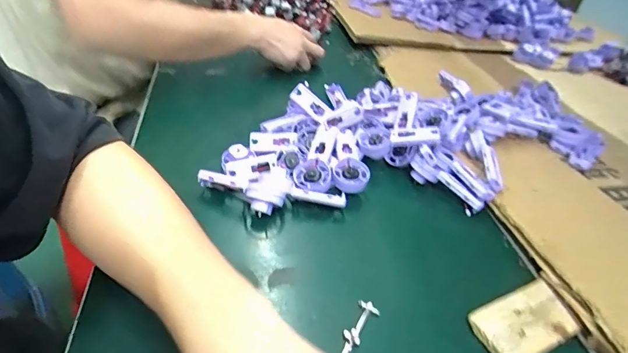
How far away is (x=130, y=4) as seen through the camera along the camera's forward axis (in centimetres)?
47.4

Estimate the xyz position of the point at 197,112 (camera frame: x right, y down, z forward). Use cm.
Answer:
(-15.9, -8.7, 52.9)

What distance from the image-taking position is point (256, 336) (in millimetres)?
215

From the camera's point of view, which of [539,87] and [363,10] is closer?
[539,87]

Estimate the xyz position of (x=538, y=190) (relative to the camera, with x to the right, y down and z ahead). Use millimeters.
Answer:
(255, 16, 440)

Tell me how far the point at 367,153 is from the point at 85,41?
383 millimetres

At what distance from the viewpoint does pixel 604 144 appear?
1.754 ft

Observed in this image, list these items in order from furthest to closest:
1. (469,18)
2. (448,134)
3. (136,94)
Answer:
(469,18) → (136,94) → (448,134)

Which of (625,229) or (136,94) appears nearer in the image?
(625,229)

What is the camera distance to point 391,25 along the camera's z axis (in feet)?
2.97

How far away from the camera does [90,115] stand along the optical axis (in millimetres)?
306

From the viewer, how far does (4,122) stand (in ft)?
0.81

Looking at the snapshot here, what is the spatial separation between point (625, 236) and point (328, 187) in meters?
0.34

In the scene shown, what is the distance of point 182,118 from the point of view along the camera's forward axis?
0.52 m

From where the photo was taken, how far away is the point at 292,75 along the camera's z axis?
26.92 inches

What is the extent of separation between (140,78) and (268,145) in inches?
15.51

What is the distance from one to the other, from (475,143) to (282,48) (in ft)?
1.11

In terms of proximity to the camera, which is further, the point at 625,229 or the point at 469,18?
the point at 469,18

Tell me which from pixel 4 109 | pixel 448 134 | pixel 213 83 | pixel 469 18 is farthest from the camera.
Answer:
pixel 469 18

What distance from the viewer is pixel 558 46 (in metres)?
0.84

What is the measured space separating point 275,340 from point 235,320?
0.03 meters

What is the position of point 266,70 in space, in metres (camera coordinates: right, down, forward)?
(-0.085, -0.191, 0.697)

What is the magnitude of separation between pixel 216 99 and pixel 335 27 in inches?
16.70
